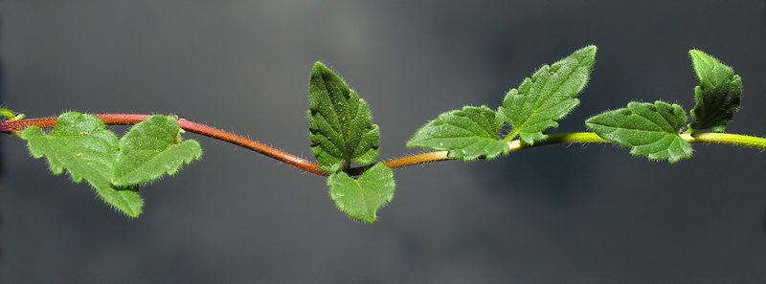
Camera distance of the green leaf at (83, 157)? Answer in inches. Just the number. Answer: 6.0
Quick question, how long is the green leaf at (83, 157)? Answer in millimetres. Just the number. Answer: 21
